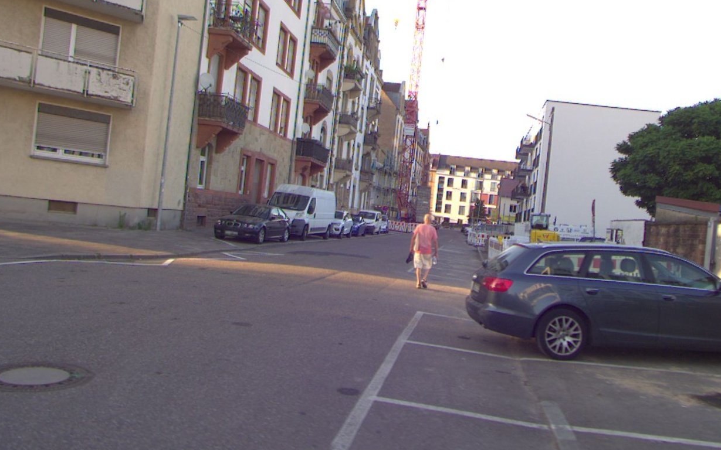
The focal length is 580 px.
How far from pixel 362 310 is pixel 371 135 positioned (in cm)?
4783

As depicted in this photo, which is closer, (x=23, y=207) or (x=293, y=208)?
(x=23, y=207)

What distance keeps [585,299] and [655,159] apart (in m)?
15.6

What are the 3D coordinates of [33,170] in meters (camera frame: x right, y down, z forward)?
(-9.90, -1.60, 18.81)

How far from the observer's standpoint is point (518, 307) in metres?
7.10

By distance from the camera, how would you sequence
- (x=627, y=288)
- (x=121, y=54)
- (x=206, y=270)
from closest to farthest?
(x=627, y=288), (x=206, y=270), (x=121, y=54)

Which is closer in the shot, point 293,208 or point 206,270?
point 206,270

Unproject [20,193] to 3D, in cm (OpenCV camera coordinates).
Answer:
(-1020, -91, 1870)

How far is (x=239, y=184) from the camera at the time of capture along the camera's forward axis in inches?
1118

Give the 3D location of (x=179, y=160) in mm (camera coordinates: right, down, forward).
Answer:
(-6763, -2341, 22741)

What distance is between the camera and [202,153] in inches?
1006

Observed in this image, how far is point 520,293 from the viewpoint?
709 centimetres

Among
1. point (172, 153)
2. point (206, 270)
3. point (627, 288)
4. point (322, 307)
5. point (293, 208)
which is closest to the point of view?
point (627, 288)

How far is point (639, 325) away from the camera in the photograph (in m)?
6.94

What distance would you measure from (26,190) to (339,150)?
29.9m

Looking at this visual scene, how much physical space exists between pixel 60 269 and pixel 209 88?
14.0 meters

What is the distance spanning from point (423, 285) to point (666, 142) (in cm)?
1216

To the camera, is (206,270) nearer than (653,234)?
Yes

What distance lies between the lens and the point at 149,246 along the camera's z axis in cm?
1589

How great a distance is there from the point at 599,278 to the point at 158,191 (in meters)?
17.0

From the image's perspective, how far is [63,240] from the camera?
48.4ft

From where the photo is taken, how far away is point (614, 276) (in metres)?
8.02

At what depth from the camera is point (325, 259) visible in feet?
59.4
